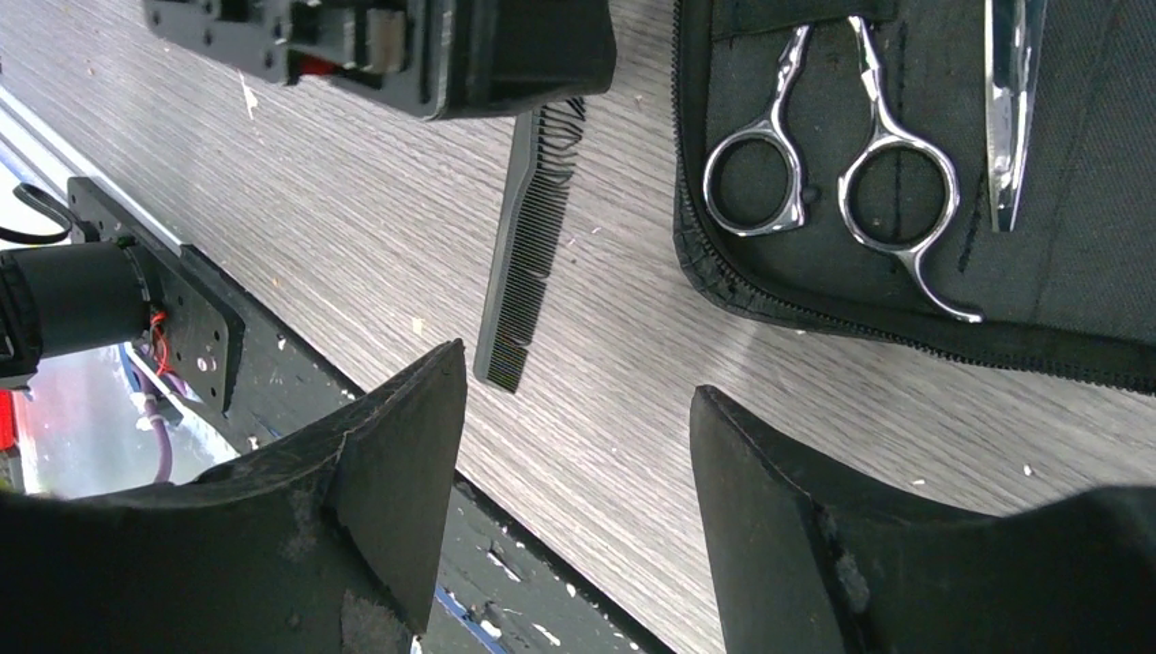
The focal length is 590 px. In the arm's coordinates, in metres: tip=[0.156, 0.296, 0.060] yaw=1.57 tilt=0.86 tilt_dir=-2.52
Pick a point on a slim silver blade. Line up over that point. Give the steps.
Slim silver blade: at (1013, 41)
Where the gripper would land: (656, 355)
Error right in the image ≈ 0.083 m
Error up in the image ≈ 0.080 m
Image right, in the arm's axes = (cos(yaw), sin(yaw)) = (cos(1.57), sin(1.57)) = (0.001, 1.000)
Image up, in the arm's axes = (-sin(yaw), cos(yaw)) = (-1.000, 0.001)
Move = error right × image right + error up × image up = 0.083 × (0.001, 1.000) + 0.080 × (-1.000, 0.001) = (-0.080, 0.083) m
New position = tip + move = (0.156, 0.296) + (-0.080, 0.083) = (0.076, 0.379) m
Distance to move = √((-0.080)² + 0.083²) = 0.115 m
Already lined up (within 0.02 m)? 0.115 ≥ 0.02, so no
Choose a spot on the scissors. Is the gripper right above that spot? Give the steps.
Scissors: at (764, 130)
Where the gripper would land: (656, 355)
Error right in the image ≈ 0.035 m
Error up in the image ≈ 0.065 m
Image right, in the arm's axes = (cos(yaw), sin(yaw)) = (cos(1.57), sin(1.57)) = (0.001, 1.000)
Image up, in the arm's axes = (-sin(yaw), cos(yaw)) = (-1.000, 0.001)
Move = error right × image right + error up × image up = 0.035 × (0.001, 1.000) + 0.065 × (-1.000, 0.001) = (-0.065, 0.035) m
New position = tip + move = (0.156, 0.296) + (-0.065, 0.035) = (0.091, 0.331) m
Distance to move = √((-0.065)² + 0.035²) = 0.074 m
Lined up (within 0.02 m)? 0.074 ≥ 0.02, so no
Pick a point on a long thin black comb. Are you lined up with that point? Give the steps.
Long thin black comb: at (547, 128)
Where the gripper would land: (656, 355)
Error right in the image ≈ -0.039 m
Error up in the image ≈ 0.071 m
Image right, in the arm's axes = (cos(yaw), sin(yaw)) = (cos(1.57), sin(1.57)) = (0.001, 1.000)
Image up, in the arm's axes = (-sin(yaw), cos(yaw)) = (-1.000, 0.001)
Move = error right × image right + error up × image up = -0.039 × (0.001, 1.000) + 0.071 × (-1.000, 0.001) = (-0.071, -0.039) m
New position = tip + move = (0.156, 0.296) + (-0.071, -0.039) = (0.085, 0.257) m
Distance to move = √((-0.071)² + (-0.039)²) = 0.081 m
Lined up (within 0.02 m)? 0.081 ≥ 0.02, so no
